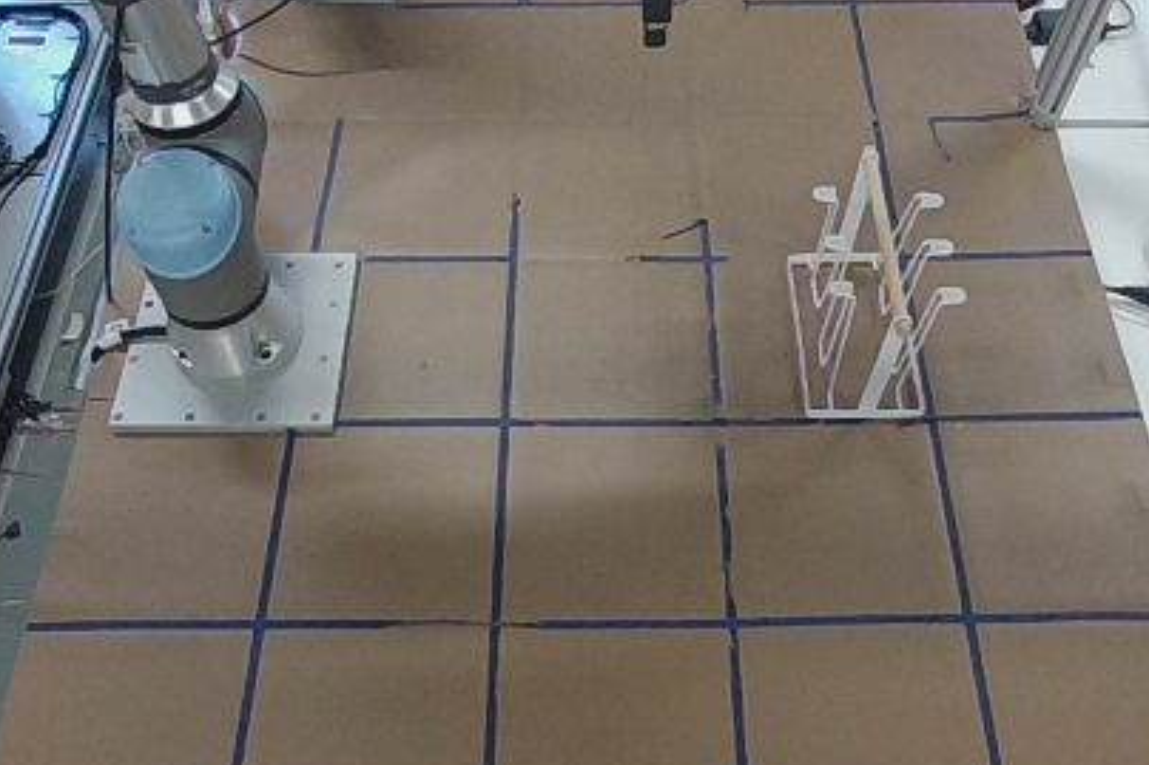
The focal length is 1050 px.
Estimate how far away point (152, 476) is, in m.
1.15
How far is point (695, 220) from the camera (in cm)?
132.7
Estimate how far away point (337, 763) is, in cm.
99.6
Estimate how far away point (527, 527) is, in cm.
111.4
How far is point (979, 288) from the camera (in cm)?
126.3
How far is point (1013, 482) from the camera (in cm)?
113.7
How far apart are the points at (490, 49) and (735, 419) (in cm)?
69.9
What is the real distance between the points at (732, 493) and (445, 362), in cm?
36.8
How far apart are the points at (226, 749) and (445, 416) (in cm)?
41.7
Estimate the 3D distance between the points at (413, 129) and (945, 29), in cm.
77.0
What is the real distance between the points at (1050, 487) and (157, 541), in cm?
95.5
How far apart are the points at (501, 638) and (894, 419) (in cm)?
50.0
